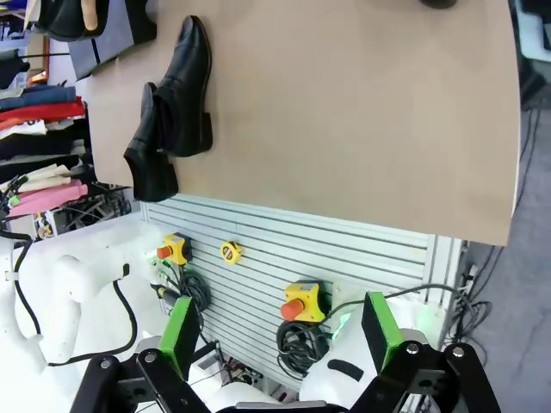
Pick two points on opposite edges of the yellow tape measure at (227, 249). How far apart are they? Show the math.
True span ≈ 6.0 cm
Opposite edges: (222, 244), (238, 259)
Apparent span = sqrt((238 - 222)^2 + (259 - 244)^2) = 22 px
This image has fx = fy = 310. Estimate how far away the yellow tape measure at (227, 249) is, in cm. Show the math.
Depth = focal length * true span / apparent span = 310 * 6.0 / 22 = 84.5 cm
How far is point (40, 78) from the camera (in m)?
4.737
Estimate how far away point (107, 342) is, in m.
1.866
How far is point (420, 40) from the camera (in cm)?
31.6
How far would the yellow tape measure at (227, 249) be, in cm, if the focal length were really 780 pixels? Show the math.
Depth = focal length * true span / apparent span = 780 * 6.0 / 22 = 212.7 cm
